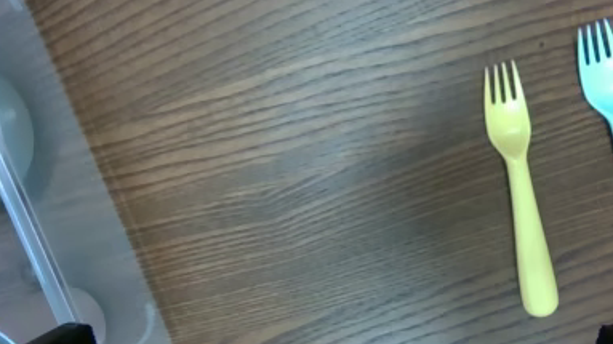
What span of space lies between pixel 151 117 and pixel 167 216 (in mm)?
68

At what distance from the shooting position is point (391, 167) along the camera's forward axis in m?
0.327

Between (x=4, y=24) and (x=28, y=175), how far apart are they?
0.101 metres

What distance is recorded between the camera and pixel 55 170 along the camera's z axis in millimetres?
312

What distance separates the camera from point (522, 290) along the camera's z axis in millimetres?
320

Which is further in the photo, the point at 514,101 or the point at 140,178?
the point at 140,178

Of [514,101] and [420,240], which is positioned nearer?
[514,101]

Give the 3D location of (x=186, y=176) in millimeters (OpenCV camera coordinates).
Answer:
(-79, 3, 352)

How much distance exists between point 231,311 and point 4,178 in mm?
168

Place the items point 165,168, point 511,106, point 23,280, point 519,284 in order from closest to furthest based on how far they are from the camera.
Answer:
point 511,106
point 519,284
point 165,168
point 23,280

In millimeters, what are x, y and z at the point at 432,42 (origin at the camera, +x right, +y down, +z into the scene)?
(77, -79, 310)

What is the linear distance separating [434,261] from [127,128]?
0.725ft

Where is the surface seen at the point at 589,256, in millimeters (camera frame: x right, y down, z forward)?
(177, 53, 314)

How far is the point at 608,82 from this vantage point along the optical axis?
11.26 inches

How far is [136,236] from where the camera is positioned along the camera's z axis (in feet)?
1.200

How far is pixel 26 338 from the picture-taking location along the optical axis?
395 millimetres

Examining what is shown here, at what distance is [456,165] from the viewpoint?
0.319m

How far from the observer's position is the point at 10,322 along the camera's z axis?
0.395 metres

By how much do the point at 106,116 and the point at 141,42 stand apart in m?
0.055

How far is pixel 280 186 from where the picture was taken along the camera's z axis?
34.2cm

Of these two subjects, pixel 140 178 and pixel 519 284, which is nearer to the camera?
pixel 519 284

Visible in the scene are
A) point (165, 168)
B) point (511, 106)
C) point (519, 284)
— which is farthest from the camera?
point (165, 168)

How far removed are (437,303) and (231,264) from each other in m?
0.140
